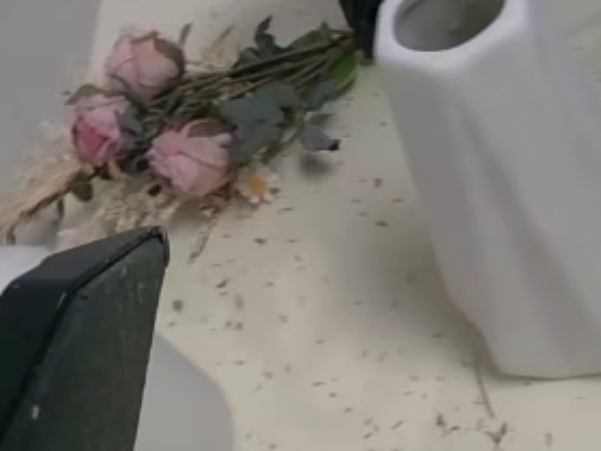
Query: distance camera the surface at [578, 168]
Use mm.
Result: 221 mm
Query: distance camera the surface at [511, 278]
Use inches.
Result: 9.5 in
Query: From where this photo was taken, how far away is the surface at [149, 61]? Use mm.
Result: 409 mm
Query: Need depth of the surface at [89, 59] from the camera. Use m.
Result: 0.545 m
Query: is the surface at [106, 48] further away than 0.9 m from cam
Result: no
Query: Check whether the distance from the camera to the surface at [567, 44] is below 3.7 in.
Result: no
